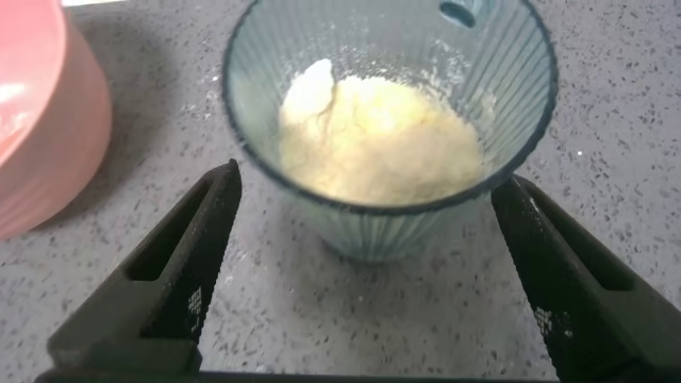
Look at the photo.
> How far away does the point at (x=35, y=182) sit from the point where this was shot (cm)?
The depth is 14.7 cm.
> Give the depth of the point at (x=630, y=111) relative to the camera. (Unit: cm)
Estimated at 19.5 cm.
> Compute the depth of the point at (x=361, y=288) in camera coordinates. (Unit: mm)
172 mm or so.
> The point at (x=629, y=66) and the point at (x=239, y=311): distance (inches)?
Approximately 10.4 in.
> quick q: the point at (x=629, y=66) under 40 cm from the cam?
Yes
